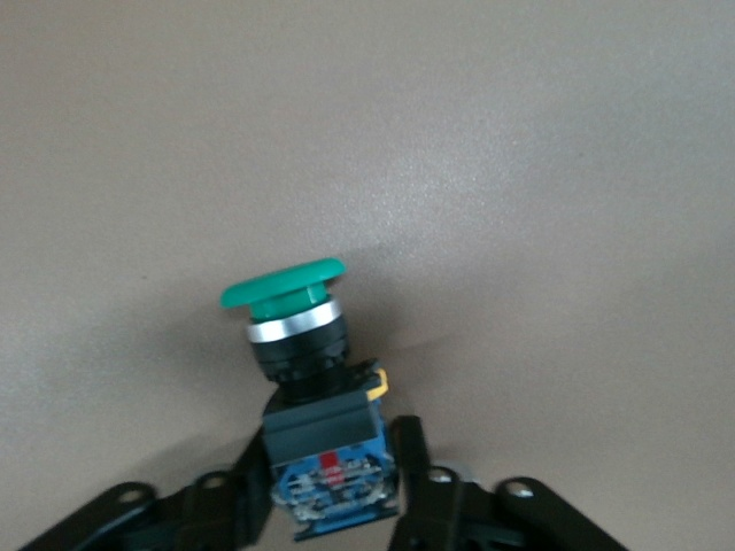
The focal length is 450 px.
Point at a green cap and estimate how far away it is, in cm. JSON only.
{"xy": [277, 295], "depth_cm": 12.6}
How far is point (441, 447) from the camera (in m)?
0.151
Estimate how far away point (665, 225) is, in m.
0.151
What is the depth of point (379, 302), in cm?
15.0
